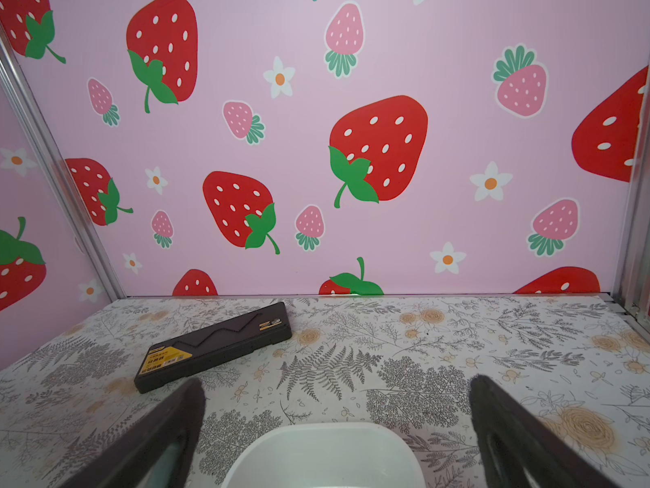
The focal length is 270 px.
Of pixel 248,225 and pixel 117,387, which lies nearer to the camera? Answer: Pixel 117,387.
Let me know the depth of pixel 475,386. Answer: 9.1cm.
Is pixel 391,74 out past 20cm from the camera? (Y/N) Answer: Y.
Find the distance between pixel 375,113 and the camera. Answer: 47.4cm.
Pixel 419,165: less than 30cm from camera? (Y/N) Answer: N.
